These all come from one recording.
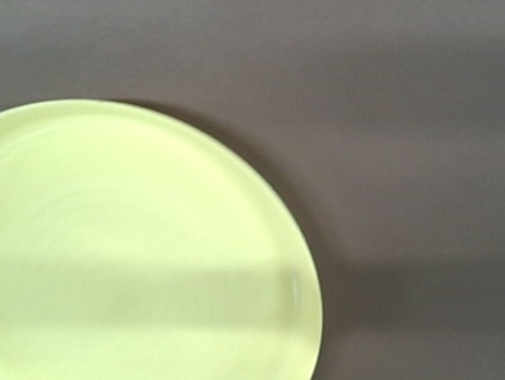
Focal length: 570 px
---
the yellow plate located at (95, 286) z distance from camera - 25.6 cm
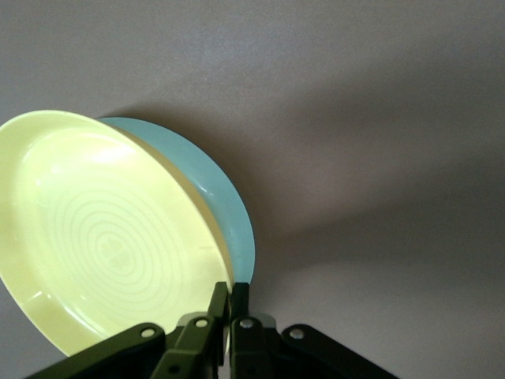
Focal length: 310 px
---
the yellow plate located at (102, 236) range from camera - 18.7 cm
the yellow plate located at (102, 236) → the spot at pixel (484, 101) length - 23.0 cm
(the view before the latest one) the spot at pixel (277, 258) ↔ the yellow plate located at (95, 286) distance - 8.4 cm
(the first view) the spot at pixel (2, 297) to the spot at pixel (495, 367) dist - 23.0 cm
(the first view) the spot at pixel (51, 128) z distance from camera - 23.4 cm
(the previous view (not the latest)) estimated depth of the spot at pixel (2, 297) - 26.1 cm
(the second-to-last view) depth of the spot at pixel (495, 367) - 25.4 cm
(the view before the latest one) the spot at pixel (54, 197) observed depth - 24.5 cm
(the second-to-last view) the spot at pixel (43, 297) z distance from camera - 26.0 cm
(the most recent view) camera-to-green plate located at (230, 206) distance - 19.2 cm
